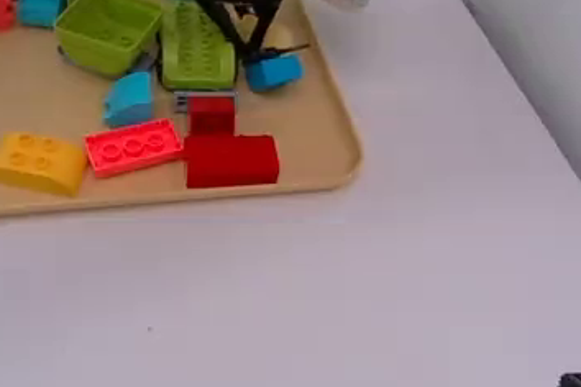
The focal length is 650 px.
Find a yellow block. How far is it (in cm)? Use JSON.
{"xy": [40, 163], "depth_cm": 41.8}
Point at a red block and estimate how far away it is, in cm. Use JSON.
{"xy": [219, 161], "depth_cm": 44.1}
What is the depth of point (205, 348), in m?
0.378
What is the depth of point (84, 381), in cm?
35.7
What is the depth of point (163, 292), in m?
0.397
